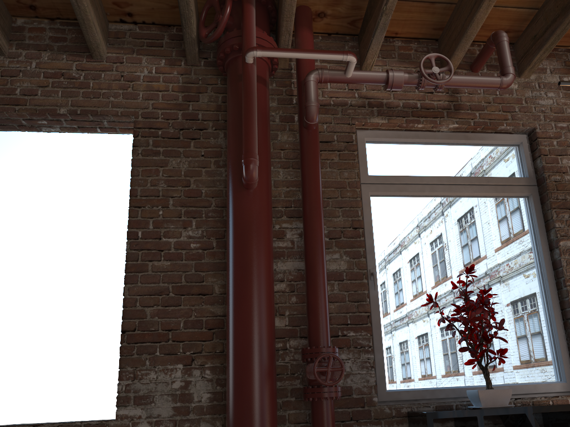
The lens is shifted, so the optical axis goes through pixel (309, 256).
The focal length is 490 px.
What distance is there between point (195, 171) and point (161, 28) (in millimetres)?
1073

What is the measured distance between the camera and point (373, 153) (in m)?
3.32

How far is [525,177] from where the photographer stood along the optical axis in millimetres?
3402

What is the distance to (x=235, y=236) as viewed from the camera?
2634 mm

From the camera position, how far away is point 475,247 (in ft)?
10.6

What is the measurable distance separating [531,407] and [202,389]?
175 cm

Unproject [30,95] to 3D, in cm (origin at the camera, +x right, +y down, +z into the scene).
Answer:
(-172, -99, 301)

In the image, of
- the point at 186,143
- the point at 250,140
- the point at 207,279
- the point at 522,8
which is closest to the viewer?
the point at 250,140

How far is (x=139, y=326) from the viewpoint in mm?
2713

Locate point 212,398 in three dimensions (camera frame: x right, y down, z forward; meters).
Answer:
(-0.52, 0.77, 2.66)

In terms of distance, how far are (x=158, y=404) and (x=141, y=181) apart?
4.28ft

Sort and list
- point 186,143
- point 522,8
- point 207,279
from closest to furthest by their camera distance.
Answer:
point 207,279
point 186,143
point 522,8

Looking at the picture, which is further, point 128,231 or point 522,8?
point 522,8

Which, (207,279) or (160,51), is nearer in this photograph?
(207,279)

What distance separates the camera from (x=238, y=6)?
9.91ft

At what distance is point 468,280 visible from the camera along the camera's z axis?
2892 mm

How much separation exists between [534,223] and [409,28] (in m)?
1.60

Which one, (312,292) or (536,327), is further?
(536,327)

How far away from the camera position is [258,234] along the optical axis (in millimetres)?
2633

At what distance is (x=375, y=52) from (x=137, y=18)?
1570 millimetres

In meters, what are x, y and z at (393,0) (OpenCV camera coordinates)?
(0.48, -1.47, 2.83)

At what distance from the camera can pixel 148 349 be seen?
2.68 meters

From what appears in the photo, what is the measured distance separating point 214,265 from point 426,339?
136 cm
